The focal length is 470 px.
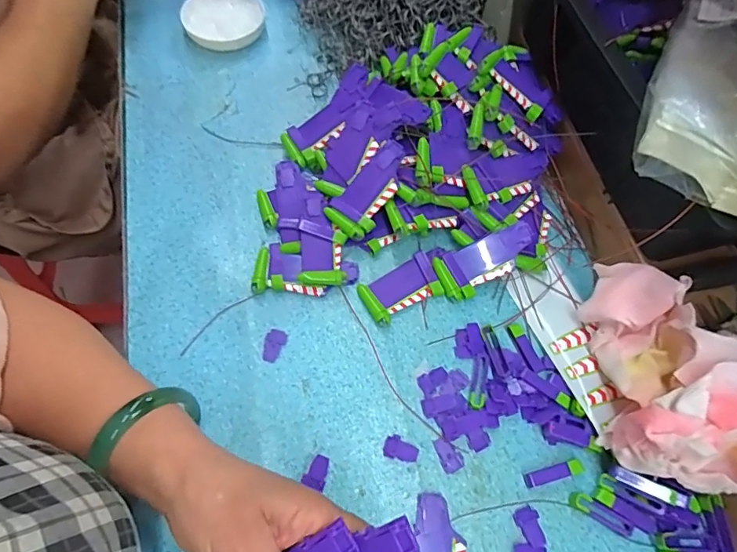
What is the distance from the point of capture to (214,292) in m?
0.41

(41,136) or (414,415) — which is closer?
(414,415)

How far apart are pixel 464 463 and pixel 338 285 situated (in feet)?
0.59

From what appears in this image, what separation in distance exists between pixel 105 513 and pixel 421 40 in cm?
46.9

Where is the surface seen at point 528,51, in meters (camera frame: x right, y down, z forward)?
(0.161, -0.226, 0.465)

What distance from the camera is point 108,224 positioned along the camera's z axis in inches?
25.49

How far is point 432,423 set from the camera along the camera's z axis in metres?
0.37

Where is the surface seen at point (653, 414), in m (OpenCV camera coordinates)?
(0.178, 0.086, 0.286)

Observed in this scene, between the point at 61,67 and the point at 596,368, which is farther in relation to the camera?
the point at 61,67

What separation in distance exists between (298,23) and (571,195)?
37.1 cm

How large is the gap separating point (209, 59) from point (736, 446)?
0.60m

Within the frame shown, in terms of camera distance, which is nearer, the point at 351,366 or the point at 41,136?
the point at 351,366

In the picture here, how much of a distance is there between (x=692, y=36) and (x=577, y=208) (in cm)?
15.9

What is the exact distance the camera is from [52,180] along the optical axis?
615 millimetres

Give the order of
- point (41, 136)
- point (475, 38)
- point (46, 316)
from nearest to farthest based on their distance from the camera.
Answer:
point (46, 316) < point (475, 38) < point (41, 136)

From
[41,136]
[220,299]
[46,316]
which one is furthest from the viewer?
[41,136]

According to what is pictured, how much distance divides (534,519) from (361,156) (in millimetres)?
331

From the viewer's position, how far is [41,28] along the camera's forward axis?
47.6 centimetres

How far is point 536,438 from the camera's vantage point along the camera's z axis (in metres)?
0.37

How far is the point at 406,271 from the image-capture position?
1.390ft

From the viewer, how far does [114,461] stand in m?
0.28

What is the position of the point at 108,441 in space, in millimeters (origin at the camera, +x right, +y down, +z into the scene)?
(-154, 99, 285)

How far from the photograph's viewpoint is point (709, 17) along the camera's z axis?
12.87 inches
